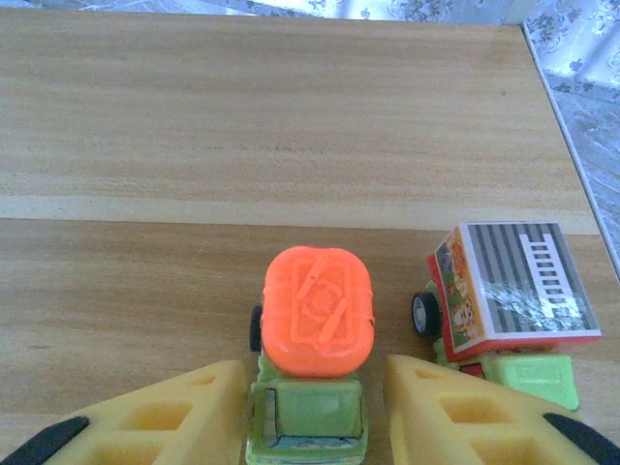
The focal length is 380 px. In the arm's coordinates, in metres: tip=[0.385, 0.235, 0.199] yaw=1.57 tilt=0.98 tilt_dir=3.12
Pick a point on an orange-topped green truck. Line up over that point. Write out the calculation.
Orange-topped green truck: pixel (319, 310)
Where the gripper would land: (315, 376)
Gap right in the image ≈ 0.001 m
Gap up in the image ≈ 0.011 m
Image right, in the arm's axes = (cos(yaw), sin(yaw)) = (cos(1.57), sin(1.57)) = (0.001, 1.000)
Image up, in the arm's axes = (-sin(yaw), cos(yaw)) = (-1.000, 0.001)
Move = gap right × image right + gap up × image up = 0.001 × (0.001, 1.000) + 0.011 × (-1.000, 0.001) = (-0.011, 0.001) m
New position = tip + move = (0.385, 0.235) + (-0.011, 0.001) = (0.374, 0.236) m
Length of the move = √((-0.011)² + 0.001²) = 0.011 m
Lined up before the move (within 0.02 m)? 0.011 < 0.02, so yes
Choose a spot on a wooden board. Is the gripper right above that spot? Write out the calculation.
Wooden board: pixel (272, 116)
Where the gripper would land: (315, 376)
Gap right in the image ≈ -0.015 m
Gap up in the image ≈ 0.103 m
Image right, in the arm's axes = (cos(yaw), sin(yaw)) = (cos(1.57), sin(1.57)) = (0.001, 1.000)
Image up, in the arm's axes = (-sin(yaw), cos(yaw)) = (-1.000, 0.001)
Move = gap right × image right + gap up × image up = -0.015 × (0.001, 1.000) + 0.103 × (-1.000, 0.001) = (-0.103, -0.015) m
New position = tip + move = (0.385, 0.235) + (-0.103, -0.015) = (0.282, 0.220) m
Length of the move = √((-0.103)² + (-0.015)²) = 0.104 m
Lined up (within 0.02 m)? 0.104 ≥ 0.02, so no
